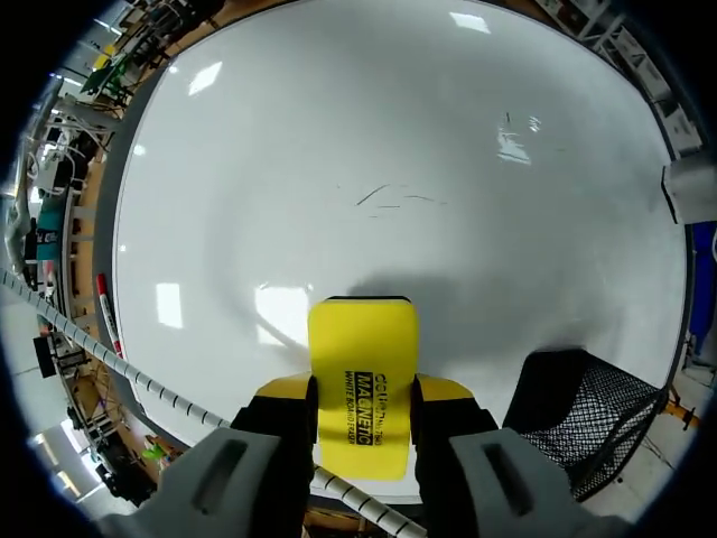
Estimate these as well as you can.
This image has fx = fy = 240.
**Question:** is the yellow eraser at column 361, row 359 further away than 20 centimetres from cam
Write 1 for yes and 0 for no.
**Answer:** 0

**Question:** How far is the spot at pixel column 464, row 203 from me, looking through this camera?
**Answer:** 13.4 centimetres.

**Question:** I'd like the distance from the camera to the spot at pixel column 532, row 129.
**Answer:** 12.3 centimetres.

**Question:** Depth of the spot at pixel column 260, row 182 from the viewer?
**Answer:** 14.9 centimetres.

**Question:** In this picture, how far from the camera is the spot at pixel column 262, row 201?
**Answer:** 14.9 centimetres.

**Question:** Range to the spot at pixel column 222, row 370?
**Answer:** 15.9 centimetres.

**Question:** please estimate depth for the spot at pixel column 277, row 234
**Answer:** 14.8 centimetres.

